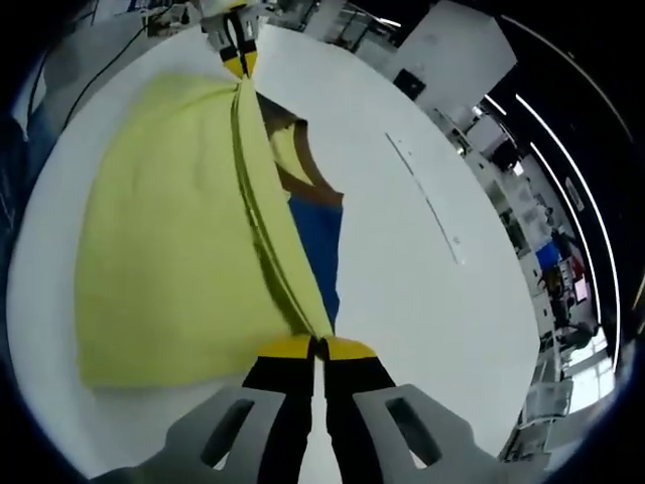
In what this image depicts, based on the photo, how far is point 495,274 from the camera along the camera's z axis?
0.345 meters

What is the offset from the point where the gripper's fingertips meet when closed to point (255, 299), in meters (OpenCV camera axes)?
(-0.052, -0.018, 0.001)

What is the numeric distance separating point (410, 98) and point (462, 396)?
2.907 metres

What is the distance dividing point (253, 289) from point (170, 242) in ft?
0.224

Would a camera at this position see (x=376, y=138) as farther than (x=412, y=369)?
Yes

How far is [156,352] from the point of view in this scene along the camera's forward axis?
0.284 feet

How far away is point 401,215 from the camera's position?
257 millimetres

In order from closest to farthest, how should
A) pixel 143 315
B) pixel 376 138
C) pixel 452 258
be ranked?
pixel 143 315 < pixel 452 258 < pixel 376 138

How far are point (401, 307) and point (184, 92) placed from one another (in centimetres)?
38.3

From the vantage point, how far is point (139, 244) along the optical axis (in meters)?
0.110

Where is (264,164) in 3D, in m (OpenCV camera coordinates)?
(-0.049, -0.070, 0.180)

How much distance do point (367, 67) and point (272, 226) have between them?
4.978ft

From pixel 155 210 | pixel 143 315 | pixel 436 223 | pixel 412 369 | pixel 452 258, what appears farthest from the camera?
pixel 436 223

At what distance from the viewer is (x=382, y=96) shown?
610 mm

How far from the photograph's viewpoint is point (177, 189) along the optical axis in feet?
0.466

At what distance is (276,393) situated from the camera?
60mm

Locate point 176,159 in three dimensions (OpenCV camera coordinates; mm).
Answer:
(-129, -75, 153)

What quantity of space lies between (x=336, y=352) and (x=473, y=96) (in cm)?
355.8

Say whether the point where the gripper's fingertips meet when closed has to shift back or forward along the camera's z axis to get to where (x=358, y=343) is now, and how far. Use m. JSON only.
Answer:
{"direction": "back", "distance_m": 0.030}

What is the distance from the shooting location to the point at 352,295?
0.553 ft

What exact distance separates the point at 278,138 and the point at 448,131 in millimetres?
2790

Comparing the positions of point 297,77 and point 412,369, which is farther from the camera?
point 297,77

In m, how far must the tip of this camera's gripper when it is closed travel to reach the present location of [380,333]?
0.057

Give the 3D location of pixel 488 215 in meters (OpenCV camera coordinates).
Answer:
(0.542, -0.086, 0.521)

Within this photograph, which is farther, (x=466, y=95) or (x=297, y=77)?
(x=466, y=95)

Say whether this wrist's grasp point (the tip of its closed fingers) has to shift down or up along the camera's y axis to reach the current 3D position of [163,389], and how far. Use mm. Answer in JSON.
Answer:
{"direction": "down", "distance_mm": 32}

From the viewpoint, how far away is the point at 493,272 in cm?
34.1
